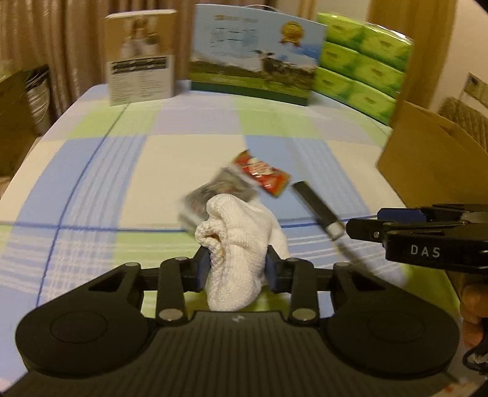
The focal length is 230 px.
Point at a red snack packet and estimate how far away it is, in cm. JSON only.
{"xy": [273, 180], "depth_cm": 26.6}
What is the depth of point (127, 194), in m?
0.23
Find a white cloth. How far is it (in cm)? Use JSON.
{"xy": [238, 231], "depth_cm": 12.8}
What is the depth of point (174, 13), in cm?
31.0
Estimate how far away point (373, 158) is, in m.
0.37
